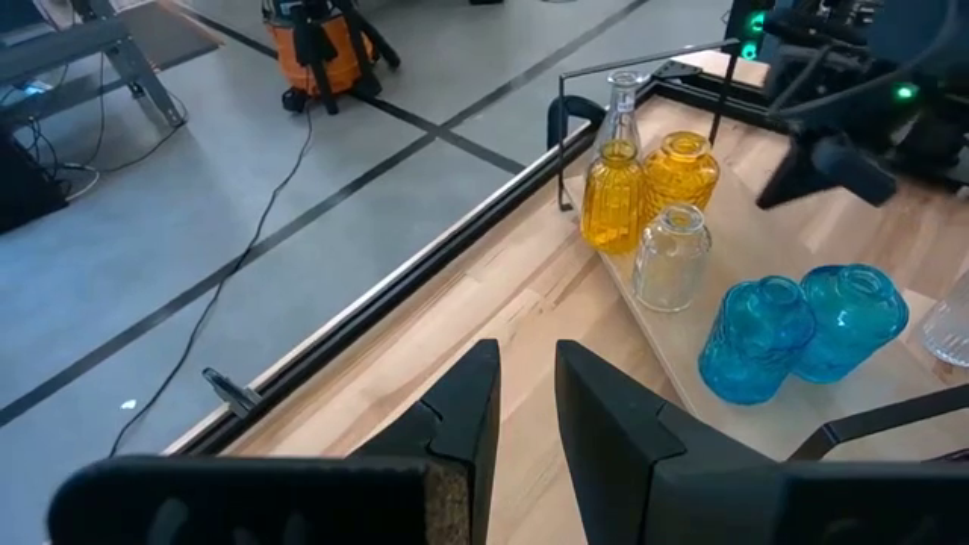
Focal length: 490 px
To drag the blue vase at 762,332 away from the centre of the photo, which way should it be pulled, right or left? right
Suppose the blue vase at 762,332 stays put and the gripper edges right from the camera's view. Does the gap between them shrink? yes
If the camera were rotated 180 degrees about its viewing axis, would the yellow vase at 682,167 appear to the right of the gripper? no
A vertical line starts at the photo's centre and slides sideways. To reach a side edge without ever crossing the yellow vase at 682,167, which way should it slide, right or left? left
